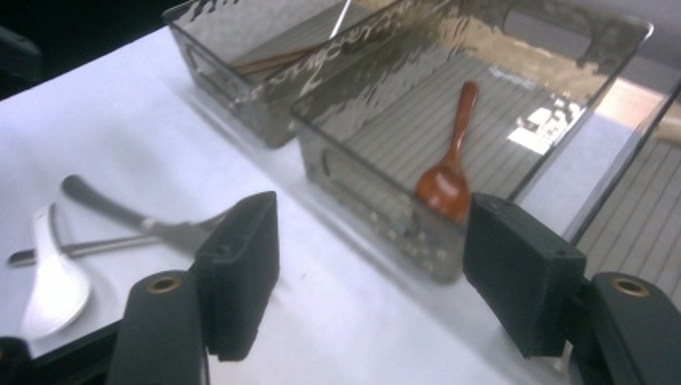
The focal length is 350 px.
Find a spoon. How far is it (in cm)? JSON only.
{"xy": [60, 292], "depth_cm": 24.3}
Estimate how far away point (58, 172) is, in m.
0.325
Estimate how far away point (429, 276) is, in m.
0.247
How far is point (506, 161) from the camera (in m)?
0.301
